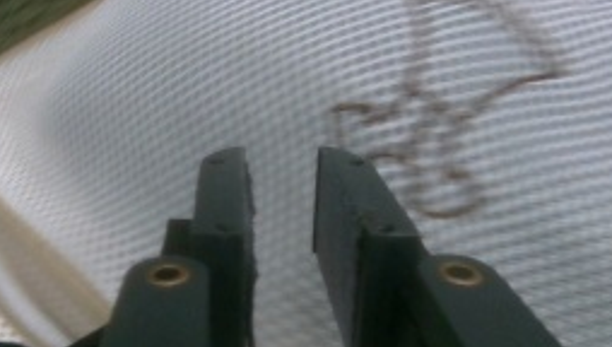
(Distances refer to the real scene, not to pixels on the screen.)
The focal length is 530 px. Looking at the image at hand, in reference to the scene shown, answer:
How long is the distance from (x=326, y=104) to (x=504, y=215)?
0.184 feet

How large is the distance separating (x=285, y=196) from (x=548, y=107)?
7.8 cm

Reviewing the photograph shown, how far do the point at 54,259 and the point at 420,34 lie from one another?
144 millimetres

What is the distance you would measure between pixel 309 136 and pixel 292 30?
3.6 cm

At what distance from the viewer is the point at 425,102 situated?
0.158m

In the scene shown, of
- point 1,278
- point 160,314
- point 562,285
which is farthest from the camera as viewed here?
point 1,278

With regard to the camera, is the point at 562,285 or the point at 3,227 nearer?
the point at 562,285

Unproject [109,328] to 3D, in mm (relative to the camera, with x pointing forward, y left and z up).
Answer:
(59, 23, -18)

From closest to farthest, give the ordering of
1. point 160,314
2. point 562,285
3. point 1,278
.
point 160,314 < point 562,285 < point 1,278

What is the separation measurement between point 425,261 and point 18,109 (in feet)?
0.661

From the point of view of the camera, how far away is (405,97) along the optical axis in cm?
15.7

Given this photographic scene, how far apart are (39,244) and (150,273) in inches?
5.27

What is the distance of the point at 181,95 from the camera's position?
0.544 ft

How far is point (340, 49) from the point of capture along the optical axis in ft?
0.525

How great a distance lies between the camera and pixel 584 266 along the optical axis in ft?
0.418

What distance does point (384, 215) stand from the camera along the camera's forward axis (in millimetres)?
84

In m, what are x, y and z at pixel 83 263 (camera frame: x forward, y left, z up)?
(0.171, 0.076, -0.031)

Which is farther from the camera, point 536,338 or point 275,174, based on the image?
point 275,174

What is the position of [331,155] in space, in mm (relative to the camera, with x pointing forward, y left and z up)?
(109, -5, 4)

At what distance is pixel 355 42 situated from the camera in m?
0.161

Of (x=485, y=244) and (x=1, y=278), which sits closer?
(x=485, y=244)

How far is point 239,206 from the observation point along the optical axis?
0.086m

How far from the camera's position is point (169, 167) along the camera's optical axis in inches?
6.57
